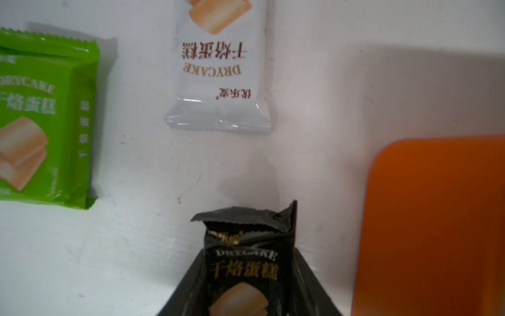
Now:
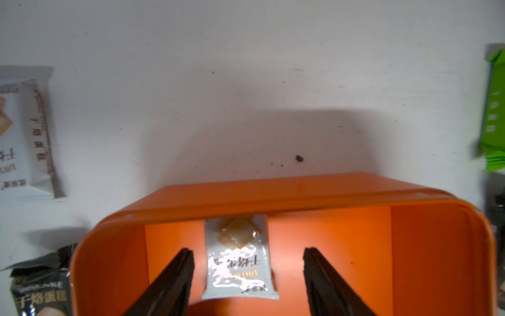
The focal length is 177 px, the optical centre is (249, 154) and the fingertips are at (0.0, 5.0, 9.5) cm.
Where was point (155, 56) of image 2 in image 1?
out of view
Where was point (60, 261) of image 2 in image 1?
[290, 223]
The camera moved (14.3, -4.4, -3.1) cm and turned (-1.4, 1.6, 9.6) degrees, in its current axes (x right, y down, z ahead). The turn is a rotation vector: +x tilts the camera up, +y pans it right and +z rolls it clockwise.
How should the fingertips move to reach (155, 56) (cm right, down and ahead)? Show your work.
Match in image 1: out of view, so can't triangulate
Depth ~ 12.6 cm
Right of the camera ~ -6.7 cm
Down from the camera ~ -6.6 cm
Offset = (right, down, depth) - fingertips = (-6.7, -6.6, 12.6) - (0.0, 5.0, 9.5) = (-6.7, -11.6, 3.1) cm
Would the fingertips close on that exact spot? no
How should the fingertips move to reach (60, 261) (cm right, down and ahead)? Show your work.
Match in image 1: (290, 223)
Lens distortion: small
With the camera's turn undone = (290, 223) rotated by (1.4, -1.6, -9.6) degrees = (295, 210)
Shift in x = 295 - 60 = 235 px
Pixels from centre = 295 - 249 = 46 px
Depth = (focal length * move right - pixels from centre * move ahead) / shift = (177 * 14.3 - 46 * (-3.1)) / 235 = (2531.1 - (-142.6)) / 235 = 2673.7 / 235 = 11.4 cm
Right of the camera ~ -12.2 cm
Down from the camera ~ 6.5 cm
Offset = (right, down, depth) - fingertips = (-12.2, 6.5, 11.4) - (0.0, 5.0, 9.5) = (-12.2, 1.5, 1.9) cm
Would the fingertips close on that exact spot? no
